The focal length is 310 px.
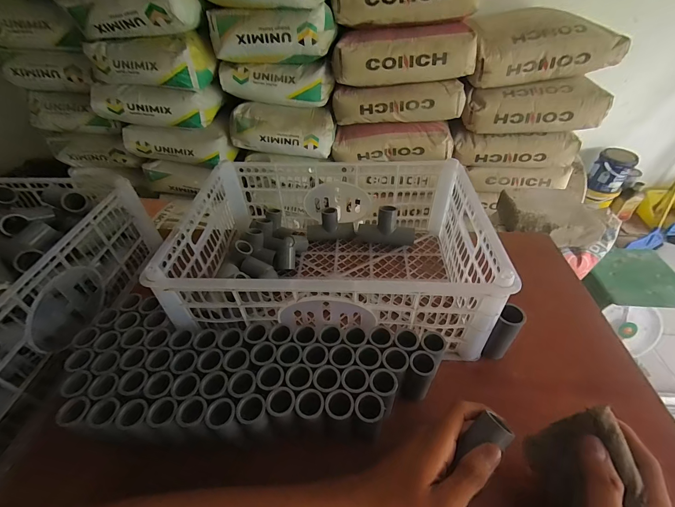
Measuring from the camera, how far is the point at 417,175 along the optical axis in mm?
528

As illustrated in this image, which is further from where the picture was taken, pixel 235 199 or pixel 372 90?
pixel 372 90

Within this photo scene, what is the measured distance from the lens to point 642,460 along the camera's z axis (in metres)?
0.246

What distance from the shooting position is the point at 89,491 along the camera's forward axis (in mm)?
255

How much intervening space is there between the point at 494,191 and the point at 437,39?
550mm

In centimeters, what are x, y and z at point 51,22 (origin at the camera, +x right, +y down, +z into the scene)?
(-93.7, -75.6, 102.1)

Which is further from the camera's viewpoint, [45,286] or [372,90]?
[372,90]

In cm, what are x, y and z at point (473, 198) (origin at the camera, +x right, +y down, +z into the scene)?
(19.0, -7.8, 43.7)

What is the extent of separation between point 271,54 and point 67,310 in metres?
0.851

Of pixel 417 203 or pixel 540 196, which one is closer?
pixel 417 203

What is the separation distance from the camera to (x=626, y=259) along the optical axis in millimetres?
972

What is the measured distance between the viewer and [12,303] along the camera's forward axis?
320 millimetres

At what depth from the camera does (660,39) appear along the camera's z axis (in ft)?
4.593

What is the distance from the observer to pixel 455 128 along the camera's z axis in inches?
43.15

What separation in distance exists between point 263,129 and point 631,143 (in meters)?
1.900

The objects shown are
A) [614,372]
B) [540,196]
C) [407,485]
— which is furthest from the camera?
[540,196]

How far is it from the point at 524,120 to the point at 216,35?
3.155 ft

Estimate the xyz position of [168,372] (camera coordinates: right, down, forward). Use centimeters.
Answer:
(-17.9, 12.6, 33.1)

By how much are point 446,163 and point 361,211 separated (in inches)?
6.35

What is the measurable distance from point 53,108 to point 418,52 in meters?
1.307

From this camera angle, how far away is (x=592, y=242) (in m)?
0.823

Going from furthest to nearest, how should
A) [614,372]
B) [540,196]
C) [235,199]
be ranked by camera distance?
[540,196] → [235,199] → [614,372]

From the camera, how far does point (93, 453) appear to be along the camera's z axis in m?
0.273
